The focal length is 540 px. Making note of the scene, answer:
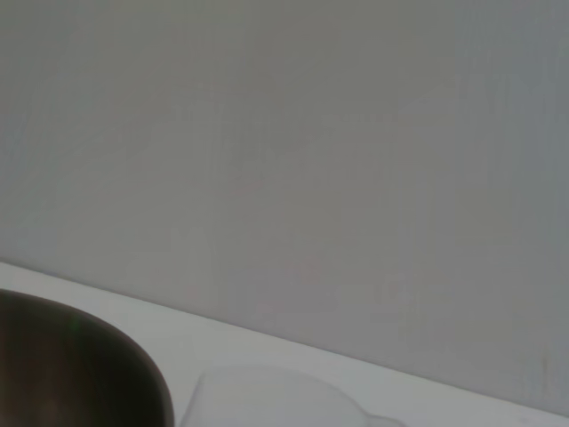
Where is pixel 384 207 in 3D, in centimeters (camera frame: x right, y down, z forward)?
(6.9, -0.5, 39.4)

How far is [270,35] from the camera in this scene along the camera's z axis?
0.399 meters

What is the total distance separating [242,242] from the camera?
0.443 meters

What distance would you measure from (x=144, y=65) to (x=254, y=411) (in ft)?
0.923

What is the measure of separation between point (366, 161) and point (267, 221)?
9.5 centimetres

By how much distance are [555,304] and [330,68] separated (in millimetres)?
224

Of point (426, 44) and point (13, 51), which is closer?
point (426, 44)

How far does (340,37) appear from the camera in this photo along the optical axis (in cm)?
38.1

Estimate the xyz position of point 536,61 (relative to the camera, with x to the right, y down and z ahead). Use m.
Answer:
(0.154, -0.096, 0.340)

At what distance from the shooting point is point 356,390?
1.252 ft

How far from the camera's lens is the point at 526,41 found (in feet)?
1.115

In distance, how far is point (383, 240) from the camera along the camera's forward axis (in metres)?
0.399

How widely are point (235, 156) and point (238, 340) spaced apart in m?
0.149

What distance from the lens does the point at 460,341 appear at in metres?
0.392

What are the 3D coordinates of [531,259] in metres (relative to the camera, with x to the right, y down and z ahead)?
(0.161, 0.030, 0.364)

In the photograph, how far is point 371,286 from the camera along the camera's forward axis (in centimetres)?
40.9

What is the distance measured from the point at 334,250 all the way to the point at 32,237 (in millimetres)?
295

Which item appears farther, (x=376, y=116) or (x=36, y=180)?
(x=36, y=180)

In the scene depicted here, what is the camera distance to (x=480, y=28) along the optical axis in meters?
0.347

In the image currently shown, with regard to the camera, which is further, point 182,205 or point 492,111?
point 182,205
